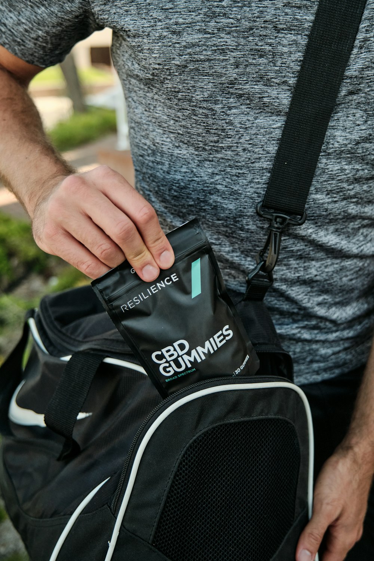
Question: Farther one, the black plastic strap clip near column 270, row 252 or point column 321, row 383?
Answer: Looks like point column 321, row 383.

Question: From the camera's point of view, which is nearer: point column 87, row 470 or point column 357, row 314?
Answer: Point column 87, row 470 is closer.

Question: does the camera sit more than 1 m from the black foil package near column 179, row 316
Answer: no

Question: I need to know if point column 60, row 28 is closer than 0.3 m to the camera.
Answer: no

